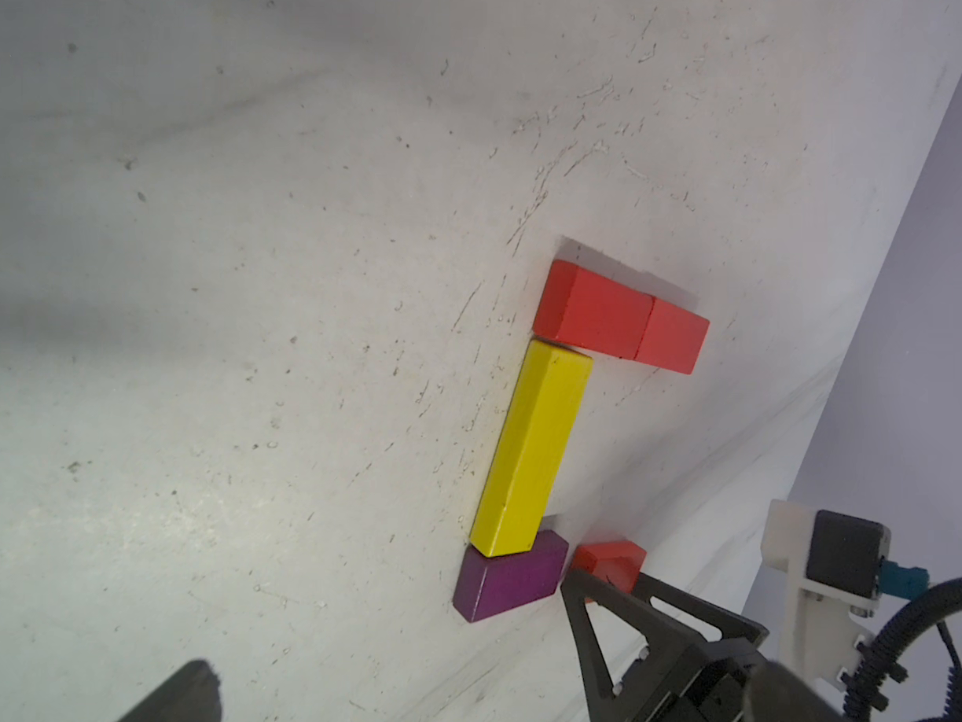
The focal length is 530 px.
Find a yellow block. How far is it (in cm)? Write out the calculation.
Pixel: (556, 370)
Edges: (497, 556), (563, 348)
Apparent size = √((563 − 497)² + (556 − 348)²) = 218 px
Real size ≈ 8.9 cm
Depth = focal length × real size ÷ apparent size = 530 × 8.9 ÷ 218 = 21.6 cm
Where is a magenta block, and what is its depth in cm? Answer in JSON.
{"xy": [503, 583], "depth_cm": 24.3}
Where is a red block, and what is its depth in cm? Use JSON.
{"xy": [592, 314], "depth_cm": 22.0}
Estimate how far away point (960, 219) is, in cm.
48.9
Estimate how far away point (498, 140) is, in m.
0.179
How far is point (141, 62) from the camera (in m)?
0.114
